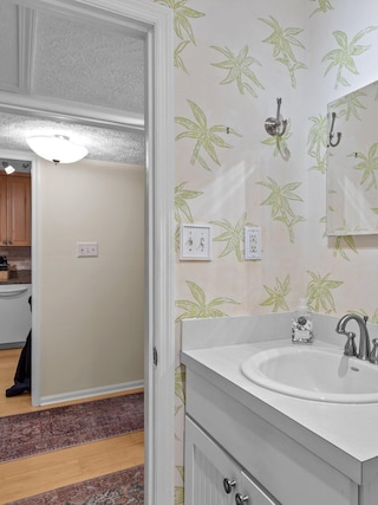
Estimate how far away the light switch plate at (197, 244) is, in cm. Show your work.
Edges: (195, 224), (195, 261)
Physical size ≈ 13.0 cm
Apparent size = 261 - 224 = 37 px
Focal length ≈ 370 px
Depth = focal length · physical size / apparent size = 370 · 13.0 / 37 = 130.0 cm
